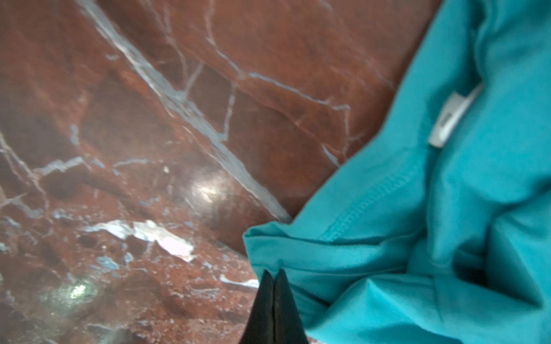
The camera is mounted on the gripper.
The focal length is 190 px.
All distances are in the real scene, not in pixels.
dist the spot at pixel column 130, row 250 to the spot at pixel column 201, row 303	4.8 cm
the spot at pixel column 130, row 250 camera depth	10.1 cm
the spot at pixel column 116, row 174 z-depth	8.7 cm
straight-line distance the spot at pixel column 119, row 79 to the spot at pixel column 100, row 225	6.8 cm
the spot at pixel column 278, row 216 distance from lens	9.2 cm
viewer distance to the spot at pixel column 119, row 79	7.5 cm
